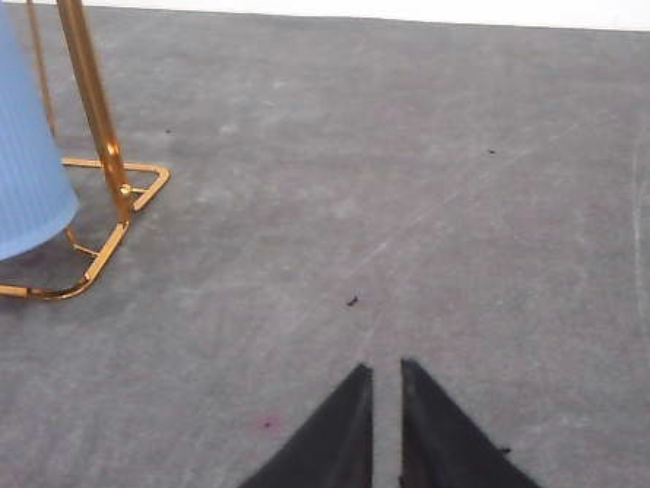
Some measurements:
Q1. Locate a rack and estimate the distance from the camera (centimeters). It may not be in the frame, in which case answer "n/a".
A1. (83, 41), 31.8 centimeters

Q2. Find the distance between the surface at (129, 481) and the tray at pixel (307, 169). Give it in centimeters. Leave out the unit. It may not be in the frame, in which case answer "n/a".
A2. n/a

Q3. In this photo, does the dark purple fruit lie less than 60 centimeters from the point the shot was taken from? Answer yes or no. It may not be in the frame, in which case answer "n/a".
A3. n/a

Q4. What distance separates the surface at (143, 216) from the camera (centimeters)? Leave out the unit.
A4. 38.5

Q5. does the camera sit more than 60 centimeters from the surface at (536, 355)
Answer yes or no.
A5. no

